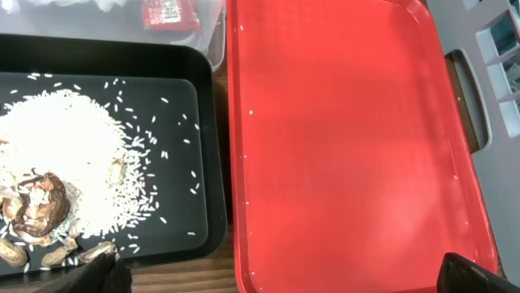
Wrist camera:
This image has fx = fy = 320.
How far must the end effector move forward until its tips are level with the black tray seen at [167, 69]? Close to 0.241m.
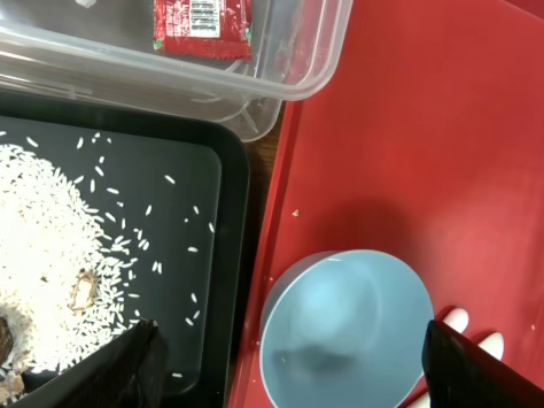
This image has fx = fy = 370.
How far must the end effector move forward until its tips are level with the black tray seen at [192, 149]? Close to 0.151m.
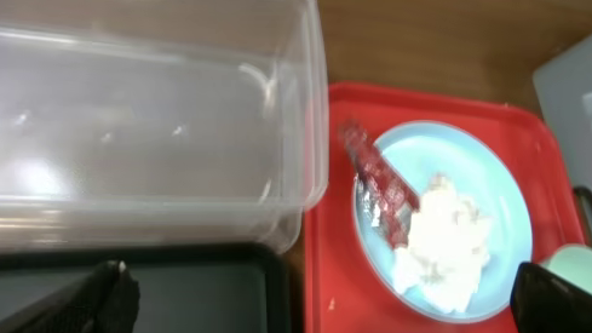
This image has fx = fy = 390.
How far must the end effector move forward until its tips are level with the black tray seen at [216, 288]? Close to 0.150m.
